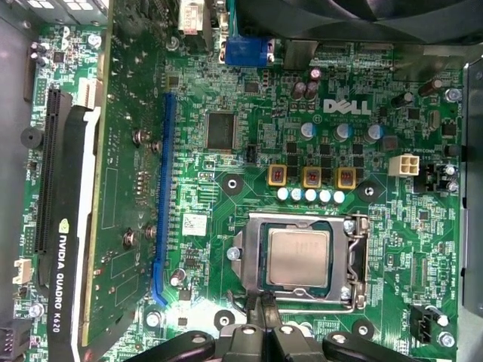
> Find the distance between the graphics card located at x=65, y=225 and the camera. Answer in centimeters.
9.6cm
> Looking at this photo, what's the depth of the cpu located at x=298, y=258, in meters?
0.158m
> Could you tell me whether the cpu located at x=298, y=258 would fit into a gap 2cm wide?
no
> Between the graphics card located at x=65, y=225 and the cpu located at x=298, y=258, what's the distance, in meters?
0.110m
